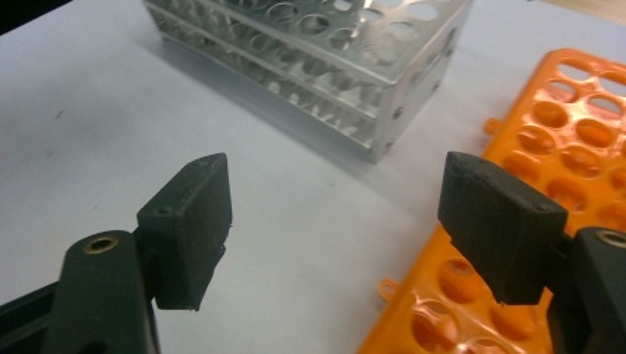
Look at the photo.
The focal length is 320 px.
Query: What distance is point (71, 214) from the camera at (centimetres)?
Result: Approximately 21 cm.
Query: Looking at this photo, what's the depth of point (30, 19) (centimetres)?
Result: Approximately 34 cm.
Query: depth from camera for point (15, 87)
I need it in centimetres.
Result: Approximately 28 cm.
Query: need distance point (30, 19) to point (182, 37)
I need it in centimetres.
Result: Approximately 20 cm.
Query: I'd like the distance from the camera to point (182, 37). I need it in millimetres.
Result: Approximately 282 mm.
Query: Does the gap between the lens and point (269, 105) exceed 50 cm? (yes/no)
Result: No.
